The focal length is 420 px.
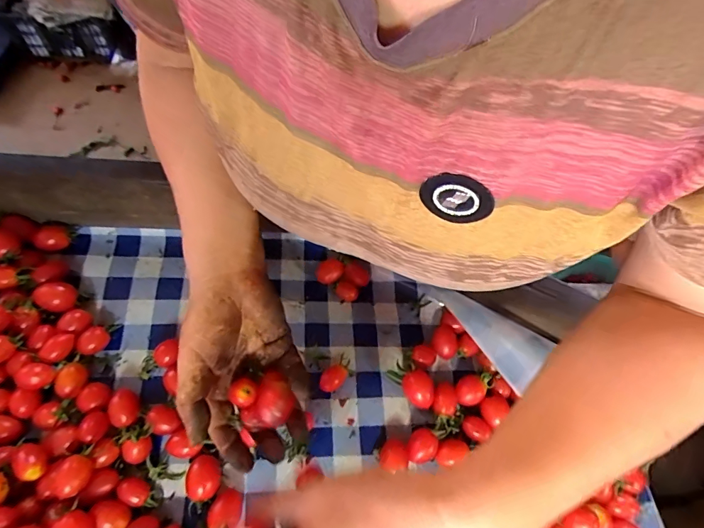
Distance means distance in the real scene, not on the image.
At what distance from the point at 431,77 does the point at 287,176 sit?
0.337ft

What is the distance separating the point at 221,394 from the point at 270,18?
0.254 meters

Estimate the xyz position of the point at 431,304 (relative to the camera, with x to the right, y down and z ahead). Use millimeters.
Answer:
(85, 44, 449)

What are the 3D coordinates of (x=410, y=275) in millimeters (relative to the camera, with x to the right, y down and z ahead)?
(39, 7, 279)

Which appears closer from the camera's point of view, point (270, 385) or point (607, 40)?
point (607, 40)

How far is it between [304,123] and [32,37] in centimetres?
194.6

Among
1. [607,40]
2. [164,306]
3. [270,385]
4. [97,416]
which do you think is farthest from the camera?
[164,306]

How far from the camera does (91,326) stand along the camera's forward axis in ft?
1.263

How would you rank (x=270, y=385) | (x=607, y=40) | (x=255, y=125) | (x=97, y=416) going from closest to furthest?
(x=607, y=40) → (x=255, y=125) → (x=270, y=385) → (x=97, y=416)

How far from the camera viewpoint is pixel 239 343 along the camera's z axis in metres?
0.324

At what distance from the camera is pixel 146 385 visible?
37.9cm

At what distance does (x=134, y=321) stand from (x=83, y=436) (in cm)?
10.6

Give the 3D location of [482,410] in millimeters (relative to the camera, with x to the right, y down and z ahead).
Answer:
(121, 137, 389)

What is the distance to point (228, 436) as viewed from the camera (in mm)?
311

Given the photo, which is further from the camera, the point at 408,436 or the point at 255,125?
the point at 408,436

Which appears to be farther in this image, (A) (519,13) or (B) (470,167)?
(B) (470,167)

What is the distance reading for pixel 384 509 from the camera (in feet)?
0.672

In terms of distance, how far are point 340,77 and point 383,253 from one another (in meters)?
0.110

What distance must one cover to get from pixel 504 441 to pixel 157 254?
371mm

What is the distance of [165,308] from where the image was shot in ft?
1.342

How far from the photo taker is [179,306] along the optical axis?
41.2 cm

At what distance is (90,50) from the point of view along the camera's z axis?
174.9cm

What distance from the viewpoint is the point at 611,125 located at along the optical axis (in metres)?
0.169
